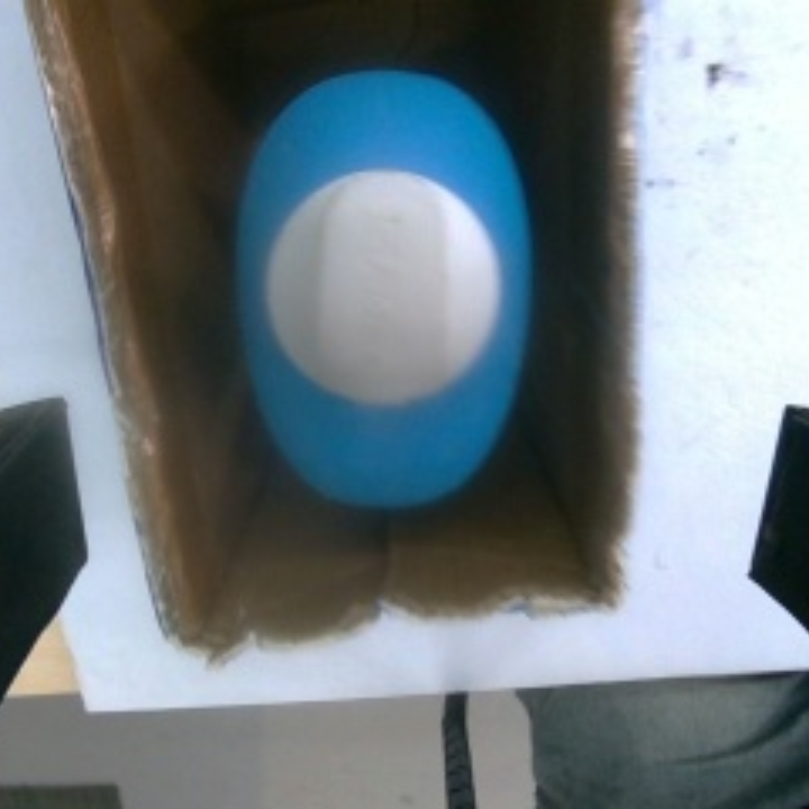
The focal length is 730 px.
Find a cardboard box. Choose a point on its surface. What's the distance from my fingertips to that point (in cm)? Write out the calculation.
Where the fingertips would meet: pixel (406, 453), depth ≈ 11.4 cm
Cardboard box: pixel (278, 564), depth ≈ 17.9 cm
Ahead = object depth − fingertip depth = 17.9 − 11.4 = 6.5 cm
Right of the fingertips ≈ -2.6 cm
Down from the fingertips ≈ 3.1 cm
Straight-line distance = √(ahead² + right² + down²) = √(6.5² + (-2.6)² + 3.1²) = 7.7 cm
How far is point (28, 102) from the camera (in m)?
0.287
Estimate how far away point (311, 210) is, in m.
0.100
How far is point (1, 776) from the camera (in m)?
1.243
